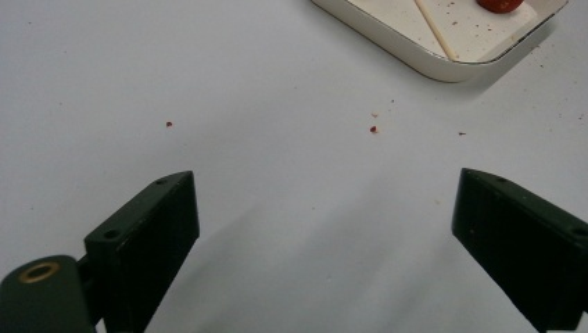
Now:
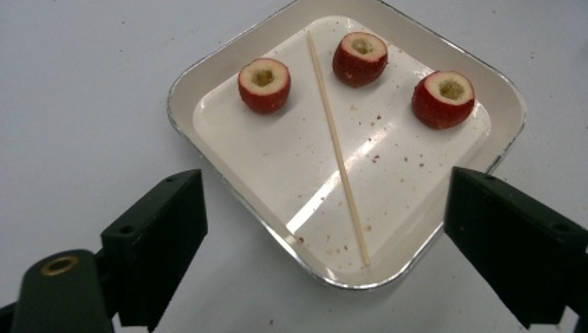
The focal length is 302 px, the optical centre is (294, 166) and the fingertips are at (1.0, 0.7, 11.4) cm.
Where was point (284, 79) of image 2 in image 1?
out of view
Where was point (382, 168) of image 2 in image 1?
[460, 28]
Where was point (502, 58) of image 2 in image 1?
out of view
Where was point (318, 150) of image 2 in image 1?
[410, 14]
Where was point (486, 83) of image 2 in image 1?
out of view
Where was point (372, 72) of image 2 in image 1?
out of view
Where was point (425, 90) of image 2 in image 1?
out of view
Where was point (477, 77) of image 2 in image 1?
out of view
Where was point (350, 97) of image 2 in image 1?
out of view
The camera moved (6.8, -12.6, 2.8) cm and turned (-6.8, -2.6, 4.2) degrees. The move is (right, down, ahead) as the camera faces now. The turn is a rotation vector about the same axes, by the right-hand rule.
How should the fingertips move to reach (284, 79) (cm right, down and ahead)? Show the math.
Match in image 1: out of view, so can't triangulate
Depth by eye: about 16.1 cm
Right of the camera = (x - centre x) * depth / focal length = (284 - 294) * 16.1 / 302 = -0.5 cm
Down from the camera = (y - centre y) * depth / focal length = (79 - 166) * 16.1 / 302 = -4.6 cm
From the fingertips = (right, down, depth) - fingertips = (-0.5, -4.6, 16.1) - (1.0, 0.7, 11.4) = (-1.5, -5.3, 4.7) cm
Between the fingers? no
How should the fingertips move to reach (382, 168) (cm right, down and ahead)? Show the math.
Match in image 1: (460, 28)
Lens distortion: small
Without the rotation = (460, 28) rotated by (6.8, 2.6, -4.2) degrees = (478, -36)
Disparity in y = -36 - 168 = -204 px
Pixels from centre = -36 - 166 = -202 px
Depth = (focal length * move down - pixels from centre * move ahead) / disparity = (302 * (-12.6) - (-202) * 2.8) / (-204) = (-3805.2 - (-565.6)) / (-204) = -3239.6 / (-204) = 15.9 cm
Right of the camera = (x - centre x) * depth / focal length = (382 - 294) * 15.9 / 302 = 4.6 cm
Down from the camera = (y - centre y) * depth / focal length = (168 - 166) * 15.9 / 302 = 0.1 cm
From the fingertips = (right, down, depth) - fingertips = (4.6, 0.1, 15.9) - (1.0, 0.7, 11.4) = (3.6, -0.6, 4.5) cm
Between the fingers? no
